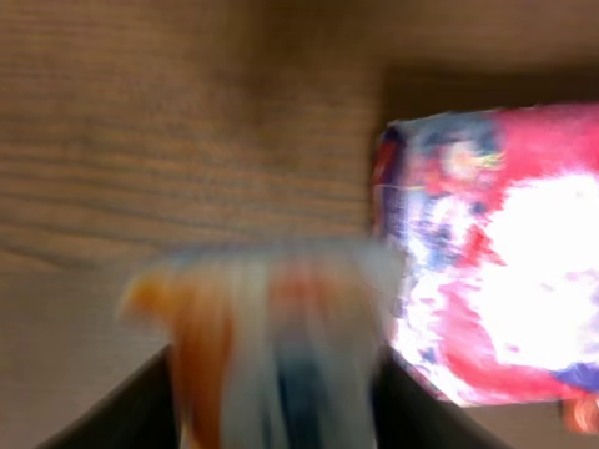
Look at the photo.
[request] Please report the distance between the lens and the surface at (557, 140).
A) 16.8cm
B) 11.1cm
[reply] A
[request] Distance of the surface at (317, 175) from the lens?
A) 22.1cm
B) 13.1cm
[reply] A
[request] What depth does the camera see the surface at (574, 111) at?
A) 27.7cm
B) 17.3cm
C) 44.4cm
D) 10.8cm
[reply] B
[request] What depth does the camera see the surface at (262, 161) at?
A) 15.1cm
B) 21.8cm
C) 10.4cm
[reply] B
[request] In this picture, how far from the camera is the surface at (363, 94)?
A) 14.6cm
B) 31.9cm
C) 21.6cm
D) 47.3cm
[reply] C
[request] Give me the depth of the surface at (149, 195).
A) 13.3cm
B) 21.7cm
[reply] B
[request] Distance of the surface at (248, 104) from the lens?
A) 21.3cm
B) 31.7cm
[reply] A
